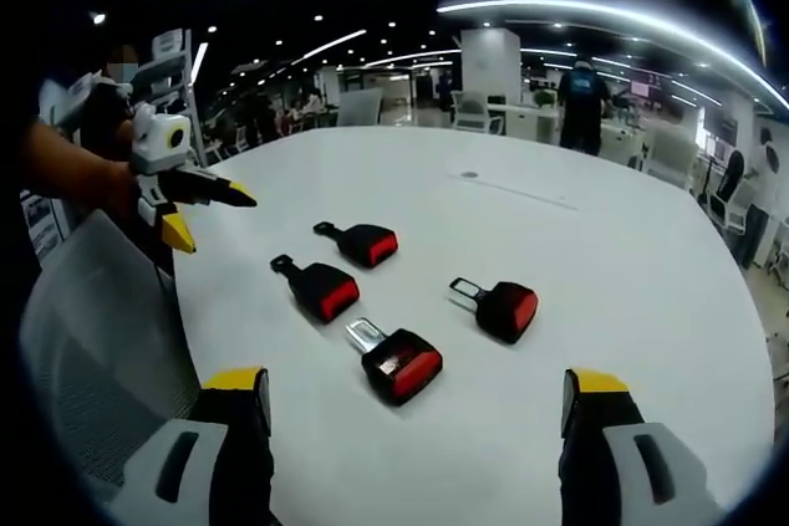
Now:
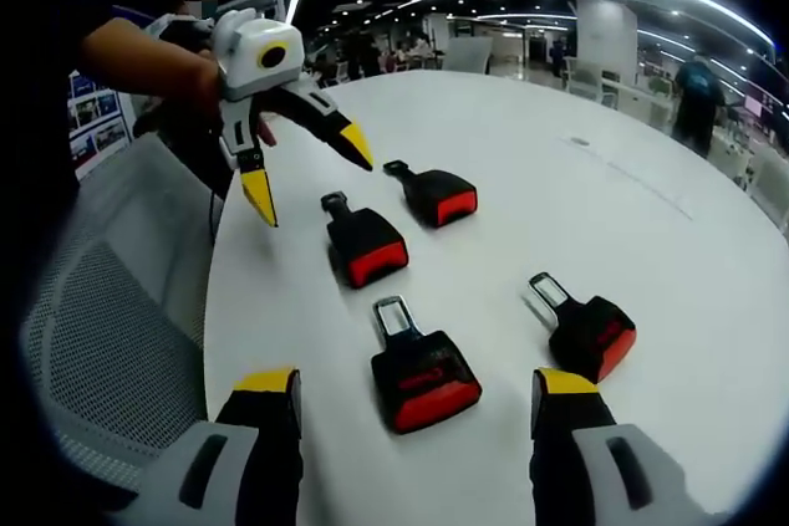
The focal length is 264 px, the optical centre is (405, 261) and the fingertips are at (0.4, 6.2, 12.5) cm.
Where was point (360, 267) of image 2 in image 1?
[327, 306]
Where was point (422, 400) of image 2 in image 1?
[405, 373]
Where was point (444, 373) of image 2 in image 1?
[414, 350]
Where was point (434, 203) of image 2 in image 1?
[366, 249]
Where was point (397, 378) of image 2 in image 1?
[382, 365]
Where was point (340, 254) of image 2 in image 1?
[305, 301]
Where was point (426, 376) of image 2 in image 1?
[402, 355]
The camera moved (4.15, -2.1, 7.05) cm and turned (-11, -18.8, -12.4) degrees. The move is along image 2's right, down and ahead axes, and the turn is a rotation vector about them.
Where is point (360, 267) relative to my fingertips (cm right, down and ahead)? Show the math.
Same point in image 1: (327, 306)
Lens distortion: small
With the camera's turn undone = (327, 306) rotated by (11, 18.8, 12.4) degrees = (414, 246)
Shift in x = 414 − 360 = 54 px
Pixels from centre = 414 − 405 = 9 px
Depth = (focal length × move right − pixels from centre × move ahead) / shift = (264 × 4.15 − 9 × 7.05) / 54 = (1095.6 − 63.45) / 54 = 1032.15 / 54 = 19.1 cm
Right of the camera = (x − centre x) × depth / focal length = (360 − 405) × 19.1 / 264 = -3.3 cm
Down from the camera = (y − centre y) × depth / focal length = (267 − 261) × 19.1 / 264 = 0.4 cm
Offset = (right, down, depth) − fingertips = (-3.3, 0.4, 19.1) − (0.4, 6.2, 12.5) = (-3.7, -5.8, 6.6) cm
Would closing now pinch that exact spot? no
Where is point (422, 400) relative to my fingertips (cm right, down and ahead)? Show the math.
Same point in image 1: (405, 373)
Lens distortion: too large to triangulate
Estimated depth ≈ 12.3 cm
Right of the camera ≈ 0.9 cm
Down from the camera ≈ 7.2 cm
Offset = (right, down, depth) − fingertips = (0.9, 7.2, 12.3) − (0.4, 6.2, 12.5) = (0.5, 1.0, -0.2) cm
Would closing now pinch that exact spot? maybe
